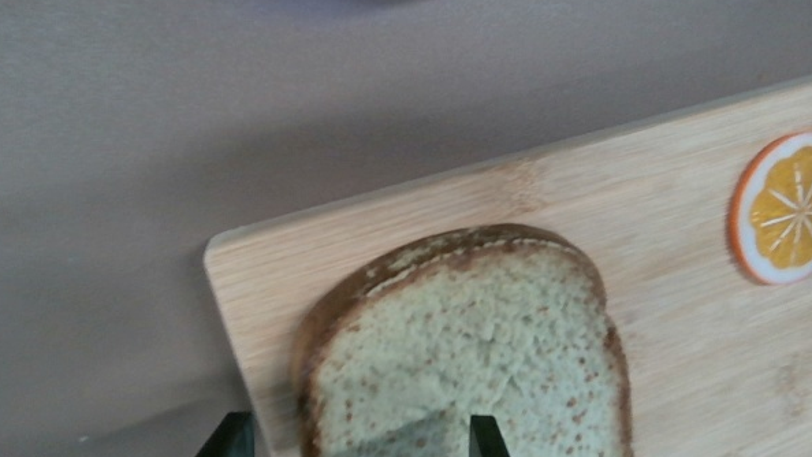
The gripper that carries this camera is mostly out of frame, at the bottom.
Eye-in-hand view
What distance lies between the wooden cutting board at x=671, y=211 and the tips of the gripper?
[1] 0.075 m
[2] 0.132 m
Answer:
[2] 0.132 m
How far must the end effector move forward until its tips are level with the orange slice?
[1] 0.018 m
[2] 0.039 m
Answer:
[2] 0.039 m
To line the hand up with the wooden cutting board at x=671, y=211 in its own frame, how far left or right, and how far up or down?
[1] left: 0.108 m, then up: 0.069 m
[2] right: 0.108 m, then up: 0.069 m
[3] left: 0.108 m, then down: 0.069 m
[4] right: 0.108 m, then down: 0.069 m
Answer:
[2] right: 0.108 m, then up: 0.069 m
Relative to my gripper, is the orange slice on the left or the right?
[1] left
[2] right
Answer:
[2] right
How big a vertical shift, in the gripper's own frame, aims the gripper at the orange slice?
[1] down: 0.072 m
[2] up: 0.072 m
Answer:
[2] up: 0.072 m
